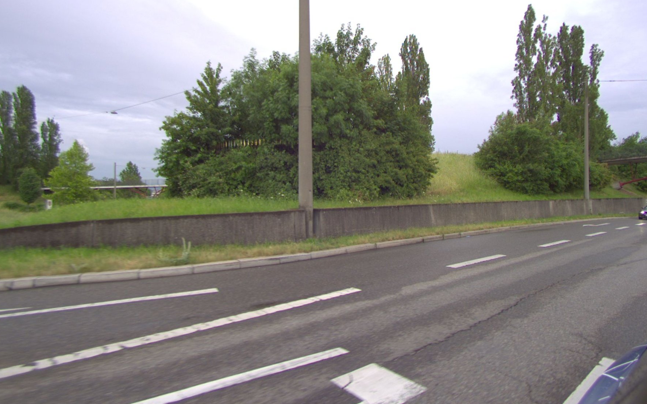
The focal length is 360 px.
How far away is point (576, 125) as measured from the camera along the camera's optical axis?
2044 inches

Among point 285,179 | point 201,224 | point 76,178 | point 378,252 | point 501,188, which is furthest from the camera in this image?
point 76,178

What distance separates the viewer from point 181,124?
17.9 metres

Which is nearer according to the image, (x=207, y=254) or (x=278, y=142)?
(x=207, y=254)

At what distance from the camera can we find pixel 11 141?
7704 centimetres

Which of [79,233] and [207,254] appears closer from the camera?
[207,254]

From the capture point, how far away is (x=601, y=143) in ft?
141

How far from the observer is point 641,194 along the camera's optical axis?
40.7 metres

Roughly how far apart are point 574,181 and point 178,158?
1328 inches

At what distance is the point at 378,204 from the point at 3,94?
9991 centimetres

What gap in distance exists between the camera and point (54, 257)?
788cm

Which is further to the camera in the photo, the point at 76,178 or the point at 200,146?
the point at 76,178

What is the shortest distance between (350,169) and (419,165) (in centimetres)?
489

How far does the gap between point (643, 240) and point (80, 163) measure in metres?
71.2

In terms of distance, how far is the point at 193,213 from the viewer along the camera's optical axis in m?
9.50

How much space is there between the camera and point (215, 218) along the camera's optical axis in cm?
966

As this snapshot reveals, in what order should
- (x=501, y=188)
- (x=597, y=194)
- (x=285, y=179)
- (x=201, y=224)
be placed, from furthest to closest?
(x=597, y=194)
(x=501, y=188)
(x=285, y=179)
(x=201, y=224)

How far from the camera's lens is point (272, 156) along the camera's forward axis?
1553 cm

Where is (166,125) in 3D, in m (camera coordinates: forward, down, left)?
(17.83, -3.65, 7.78)

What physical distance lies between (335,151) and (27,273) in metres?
11.3

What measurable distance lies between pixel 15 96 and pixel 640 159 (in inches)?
4449

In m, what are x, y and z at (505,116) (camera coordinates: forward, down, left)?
(31.96, -7.31, -16.10)

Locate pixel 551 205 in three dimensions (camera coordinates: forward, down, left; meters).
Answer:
(25.59, 0.25, -16.08)
